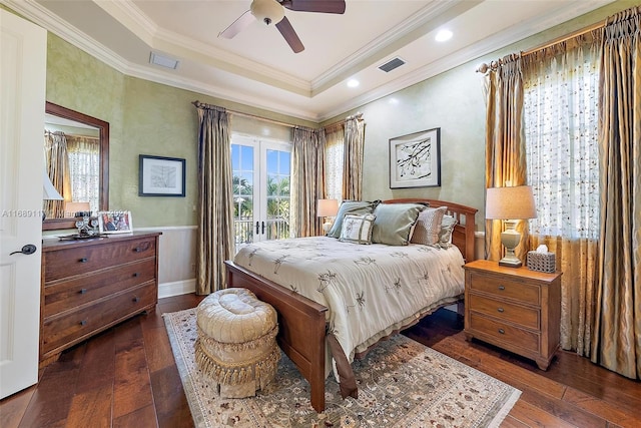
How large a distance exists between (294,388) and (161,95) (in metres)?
3.81

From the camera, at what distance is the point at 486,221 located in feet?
9.00

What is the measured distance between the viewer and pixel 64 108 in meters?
2.66

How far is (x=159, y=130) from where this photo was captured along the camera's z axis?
11.7 ft

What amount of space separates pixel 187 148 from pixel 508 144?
12.8ft

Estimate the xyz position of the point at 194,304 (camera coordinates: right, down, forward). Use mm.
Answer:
(-1590, 1141, 3379)

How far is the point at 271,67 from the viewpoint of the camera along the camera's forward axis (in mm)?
3766

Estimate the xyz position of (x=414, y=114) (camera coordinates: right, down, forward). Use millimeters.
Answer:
(1242, -1316, 3543)

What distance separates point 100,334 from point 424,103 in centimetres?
434

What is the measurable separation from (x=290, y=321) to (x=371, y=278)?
642mm

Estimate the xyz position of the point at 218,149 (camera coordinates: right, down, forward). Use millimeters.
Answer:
(-1473, -929, 3869)

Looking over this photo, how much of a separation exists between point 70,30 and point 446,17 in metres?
3.64

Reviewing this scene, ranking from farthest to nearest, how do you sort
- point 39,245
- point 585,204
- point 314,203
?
point 314,203, point 585,204, point 39,245

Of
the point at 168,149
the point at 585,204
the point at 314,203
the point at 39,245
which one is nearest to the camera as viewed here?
the point at 39,245

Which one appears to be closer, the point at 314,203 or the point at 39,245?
the point at 39,245

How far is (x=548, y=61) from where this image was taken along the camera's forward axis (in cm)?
242

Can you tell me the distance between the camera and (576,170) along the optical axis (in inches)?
89.0

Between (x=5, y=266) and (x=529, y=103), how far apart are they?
169 inches

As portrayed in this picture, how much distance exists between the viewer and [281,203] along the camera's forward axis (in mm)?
4797

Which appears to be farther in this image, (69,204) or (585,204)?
(69,204)

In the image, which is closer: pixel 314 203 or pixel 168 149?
pixel 168 149

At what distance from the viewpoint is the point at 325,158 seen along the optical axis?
495cm

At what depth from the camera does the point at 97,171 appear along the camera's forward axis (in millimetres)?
2984
